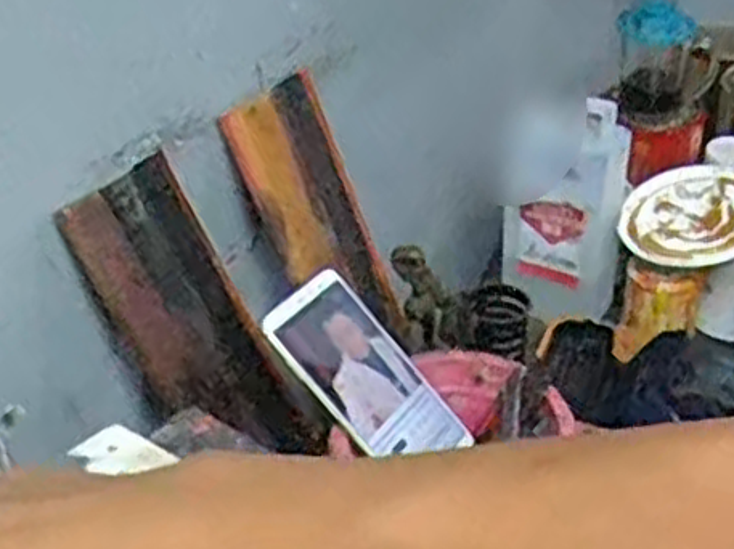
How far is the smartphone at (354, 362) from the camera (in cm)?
68.0
